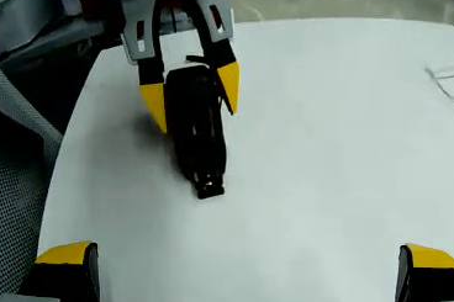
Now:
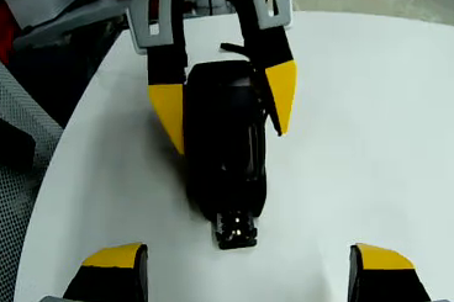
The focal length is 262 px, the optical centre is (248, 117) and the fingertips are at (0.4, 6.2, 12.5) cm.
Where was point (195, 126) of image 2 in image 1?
[175, 108]
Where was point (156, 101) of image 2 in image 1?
[145, 97]
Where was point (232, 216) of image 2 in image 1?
[204, 173]
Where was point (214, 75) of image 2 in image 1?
[183, 77]
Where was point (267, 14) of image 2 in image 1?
[217, 31]
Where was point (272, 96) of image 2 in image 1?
[223, 87]
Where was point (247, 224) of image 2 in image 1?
[215, 177]
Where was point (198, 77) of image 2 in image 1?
[172, 78]
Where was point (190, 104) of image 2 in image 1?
[168, 97]
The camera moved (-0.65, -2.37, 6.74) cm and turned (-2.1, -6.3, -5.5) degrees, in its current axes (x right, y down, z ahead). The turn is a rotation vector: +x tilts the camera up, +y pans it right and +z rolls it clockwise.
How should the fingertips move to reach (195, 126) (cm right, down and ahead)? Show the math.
Match in image 1: (175, 108)
Lens distortion: small
With the camera's turn undone = (175, 108) rotated by (2.1, 6.3, 5.5) degrees = (207, 93)
Disparity in y = 93 - 126 = -33 px
Pixels from centre = 93 - 117 = -24 px
Depth = (focal length · move down - pixels from centre · move ahead) / disparity = (262 · (-2.37) - (-24) · 6.74) / (-33) = (-620.94 - (-161.76)) / (-33) = -459.18 / (-33) = 13.9 cm
Right of the camera = (x - centre x) · depth / focal length = (195 - 248) · 13.9 / 262 = -2.8 cm
Down from the camera = (y - centre y) · depth / focal length = (126 - 117) · 13.9 / 262 = 0.5 cm
From the fingertips = (right, down, depth) - fingertips = (-2.8, 0.5, 13.9) - (0.4, 6.2, 12.5) = (-3.2, -5.7, 1.4) cm
Is that point where the fingertips would close? no
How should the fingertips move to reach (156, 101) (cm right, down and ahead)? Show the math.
Match in image 1: (145, 97)
Lens distortion: too large to triangulate
Estimated depth ≈ 14.5 cm
Right of the camera ≈ -5.4 cm
Down from the camera ≈ -0.9 cm
From the fingertips = (right, down, depth) - fingertips = (-5.4, -0.9, 14.5) - (0.4, 6.2, 12.5) = (-5.8, -7.1, 2.0) cm
Is that point where the fingertips would close? no
